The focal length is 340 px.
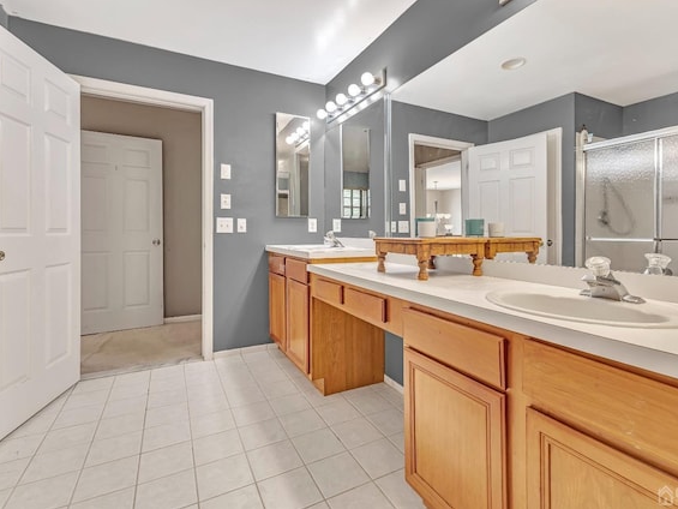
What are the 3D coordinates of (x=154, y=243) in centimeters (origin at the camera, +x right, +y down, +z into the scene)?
(-196, -12, 364)

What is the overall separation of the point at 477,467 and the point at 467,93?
1.53 m

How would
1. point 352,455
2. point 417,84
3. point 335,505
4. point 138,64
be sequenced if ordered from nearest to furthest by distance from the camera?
point 335,505, point 352,455, point 417,84, point 138,64

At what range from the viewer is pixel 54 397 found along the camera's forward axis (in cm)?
199

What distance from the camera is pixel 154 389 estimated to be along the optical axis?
2158mm

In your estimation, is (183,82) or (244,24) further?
(183,82)

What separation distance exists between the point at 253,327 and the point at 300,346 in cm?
80

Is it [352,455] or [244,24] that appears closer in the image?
[352,455]

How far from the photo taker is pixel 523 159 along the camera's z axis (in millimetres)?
1344

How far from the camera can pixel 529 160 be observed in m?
1.32

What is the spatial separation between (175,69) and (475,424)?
2908mm

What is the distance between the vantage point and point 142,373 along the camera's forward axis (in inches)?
94.7

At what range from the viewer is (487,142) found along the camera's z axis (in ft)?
4.91

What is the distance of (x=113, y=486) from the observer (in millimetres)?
1302

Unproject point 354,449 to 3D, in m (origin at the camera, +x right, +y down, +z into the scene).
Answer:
(0.07, 0.87, 1.51)

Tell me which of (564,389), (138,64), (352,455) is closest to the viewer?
(564,389)

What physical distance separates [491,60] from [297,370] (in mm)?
2152

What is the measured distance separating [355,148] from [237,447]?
2.06 m

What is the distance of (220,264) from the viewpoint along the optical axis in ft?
8.81

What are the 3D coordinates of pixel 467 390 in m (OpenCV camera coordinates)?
(0.35, 0.37, 0.91)

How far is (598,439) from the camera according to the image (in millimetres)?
632

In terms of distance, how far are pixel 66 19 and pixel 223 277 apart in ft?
6.26
